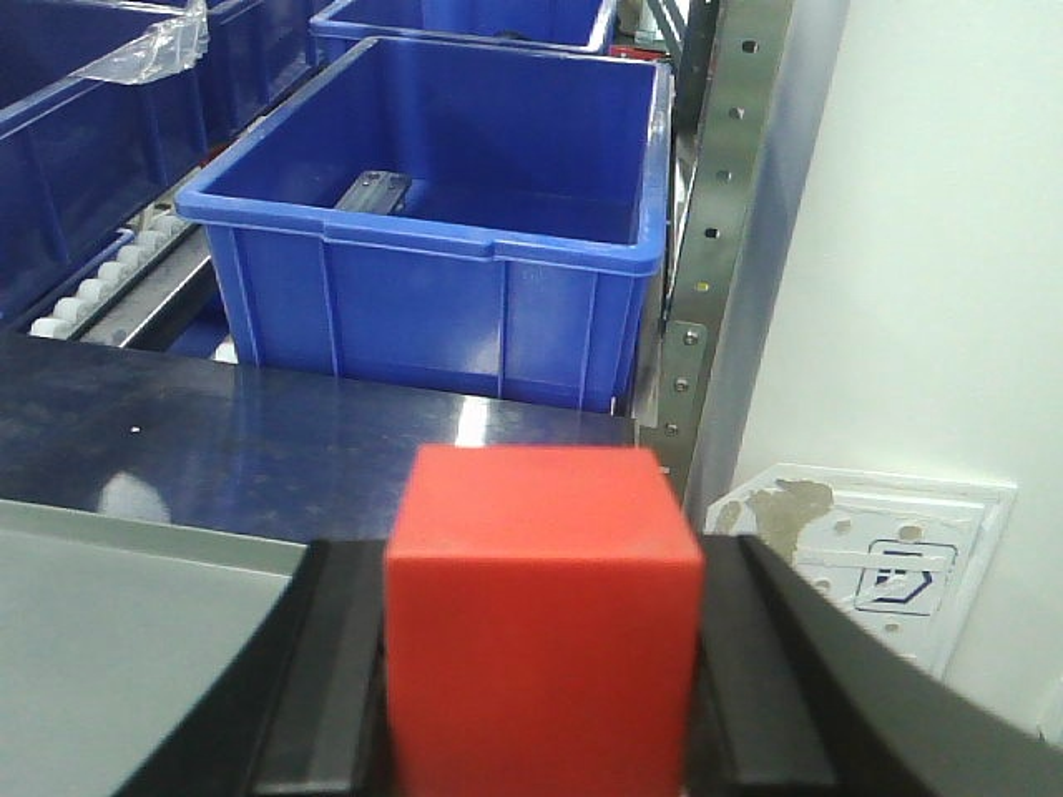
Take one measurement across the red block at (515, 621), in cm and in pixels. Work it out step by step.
Physical size: about 3.2 cm
Opposite edges: (386, 621), (696, 621)
Apparent size = 696 - 386 = 310 px
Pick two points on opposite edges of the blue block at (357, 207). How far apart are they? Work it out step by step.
Physical size: about 35.1 cm
Opposite edges: (186, 188), (663, 241)
Apparent size = sqrt((663 - 186)^2 + (241 - 188)^2) = 480 px
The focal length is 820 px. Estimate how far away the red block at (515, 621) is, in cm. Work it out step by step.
Depth = focal length * physical size / apparent size = 820 * 3.2 / 310 = 8.5 cm
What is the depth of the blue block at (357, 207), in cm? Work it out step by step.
Depth = focal length * physical size / apparent size = 820 * 35.1 / 480 = 60.0 cm
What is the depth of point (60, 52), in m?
1.004
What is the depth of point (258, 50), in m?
1.103
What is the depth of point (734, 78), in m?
0.643
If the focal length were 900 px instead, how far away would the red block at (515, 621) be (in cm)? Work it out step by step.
Depth = focal length * physical size / apparent size = 900 * 3.2 / 310 = 9.3 cm
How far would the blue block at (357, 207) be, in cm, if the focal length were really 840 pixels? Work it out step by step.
Depth = focal length * physical size / apparent size = 840 * 35.1 / 480 = 61.4 cm
